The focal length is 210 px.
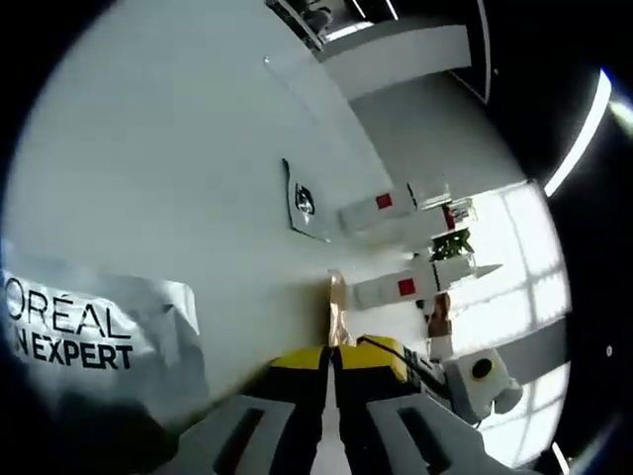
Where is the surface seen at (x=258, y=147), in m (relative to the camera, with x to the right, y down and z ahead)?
(-0.065, -0.098, 0.178)

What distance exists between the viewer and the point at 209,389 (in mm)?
79

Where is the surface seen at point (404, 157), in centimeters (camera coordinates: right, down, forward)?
(102.8, -120.7, 244.2)

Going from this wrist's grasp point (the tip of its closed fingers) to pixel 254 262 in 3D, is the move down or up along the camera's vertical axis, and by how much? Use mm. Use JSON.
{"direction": "up", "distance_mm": 41}

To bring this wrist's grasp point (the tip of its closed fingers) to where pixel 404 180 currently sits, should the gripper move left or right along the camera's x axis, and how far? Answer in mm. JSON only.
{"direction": "right", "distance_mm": 980}

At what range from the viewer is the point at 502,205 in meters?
1.734

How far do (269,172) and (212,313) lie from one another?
0.448ft

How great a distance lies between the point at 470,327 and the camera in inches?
69.25

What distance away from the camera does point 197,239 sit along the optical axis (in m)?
0.103

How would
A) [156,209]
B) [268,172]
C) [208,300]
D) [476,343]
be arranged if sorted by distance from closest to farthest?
[156,209] < [208,300] < [268,172] < [476,343]

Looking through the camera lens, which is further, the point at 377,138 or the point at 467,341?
the point at 377,138

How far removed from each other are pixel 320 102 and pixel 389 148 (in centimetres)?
250.7

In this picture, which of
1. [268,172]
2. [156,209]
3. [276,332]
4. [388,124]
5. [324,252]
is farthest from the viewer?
[388,124]

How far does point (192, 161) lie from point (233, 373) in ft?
0.439

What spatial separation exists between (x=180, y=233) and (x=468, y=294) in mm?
2425

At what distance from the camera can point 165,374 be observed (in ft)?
0.200

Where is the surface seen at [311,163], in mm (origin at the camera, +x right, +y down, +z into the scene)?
(-21, -119, 275)

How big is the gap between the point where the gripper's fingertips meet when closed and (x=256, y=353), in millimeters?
45

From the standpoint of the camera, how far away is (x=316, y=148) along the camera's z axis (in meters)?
0.307

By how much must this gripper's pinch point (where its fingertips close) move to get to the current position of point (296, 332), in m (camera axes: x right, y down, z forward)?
(-0.021, 0.015, 0.034)

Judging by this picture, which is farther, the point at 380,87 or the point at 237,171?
the point at 380,87

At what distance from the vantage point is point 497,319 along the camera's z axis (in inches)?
63.19

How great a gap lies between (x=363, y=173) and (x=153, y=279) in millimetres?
588

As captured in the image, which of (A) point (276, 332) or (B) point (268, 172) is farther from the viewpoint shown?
(B) point (268, 172)

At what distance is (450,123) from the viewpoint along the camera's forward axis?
2148mm

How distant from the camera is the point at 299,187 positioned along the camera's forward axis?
0.738 ft

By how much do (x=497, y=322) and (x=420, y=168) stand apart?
80.39 inches
